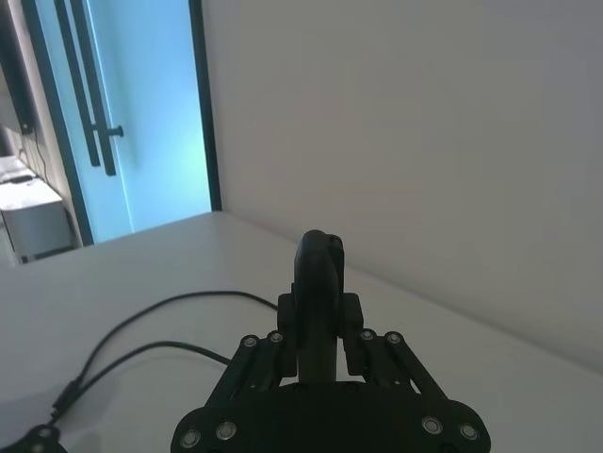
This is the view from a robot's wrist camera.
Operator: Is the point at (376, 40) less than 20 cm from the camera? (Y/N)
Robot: N
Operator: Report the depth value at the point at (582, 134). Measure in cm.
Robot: about 30.6 cm
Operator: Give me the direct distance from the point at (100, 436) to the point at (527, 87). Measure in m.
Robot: about 0.458 m
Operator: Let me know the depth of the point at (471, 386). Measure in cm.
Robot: about 31.8 cm
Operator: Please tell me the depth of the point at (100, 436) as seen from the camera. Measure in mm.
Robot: about 284 mm
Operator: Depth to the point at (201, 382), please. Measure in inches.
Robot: about 13.1 in
